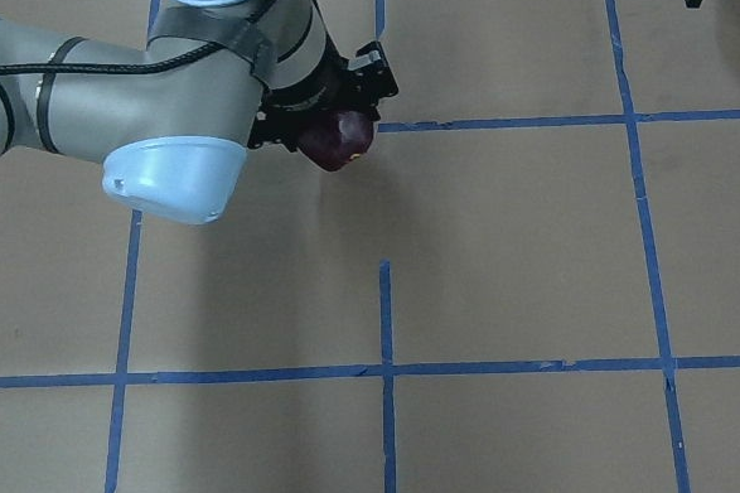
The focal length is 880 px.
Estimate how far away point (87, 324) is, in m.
0.820
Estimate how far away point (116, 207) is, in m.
0.867
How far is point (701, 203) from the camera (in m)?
0.833
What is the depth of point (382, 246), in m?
0.833
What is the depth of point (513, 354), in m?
0.787
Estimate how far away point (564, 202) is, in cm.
84.0
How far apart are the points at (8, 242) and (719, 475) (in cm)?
68.0
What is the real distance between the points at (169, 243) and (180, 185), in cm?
35.8
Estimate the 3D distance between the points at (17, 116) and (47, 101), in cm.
2.0
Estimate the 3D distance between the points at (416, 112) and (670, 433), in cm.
37.3
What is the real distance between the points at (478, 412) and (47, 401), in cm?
38.6
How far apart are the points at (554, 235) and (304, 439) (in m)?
0.295
